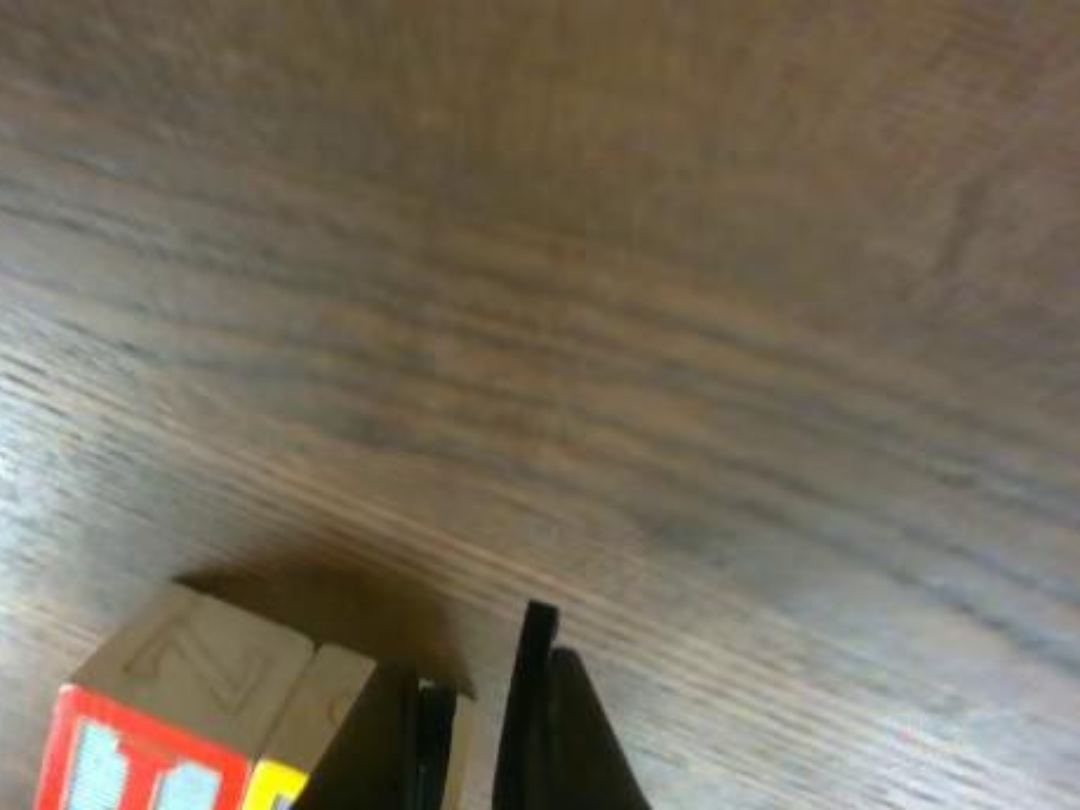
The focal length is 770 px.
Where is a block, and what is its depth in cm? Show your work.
Position in the image: (170, 705)
Edges: (66, 686), (251, 769)
Span in the image = sqrt((251 - 66)**2 + (769 - 686)**2) = 203 px
True span ~ 2.9 cm
Depth = focal length * true span / span in the image = 770 * 2.9 / 203 = 11.0 cm
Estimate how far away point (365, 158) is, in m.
0.108
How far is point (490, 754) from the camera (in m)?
0.134
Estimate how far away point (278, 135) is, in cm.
10.9
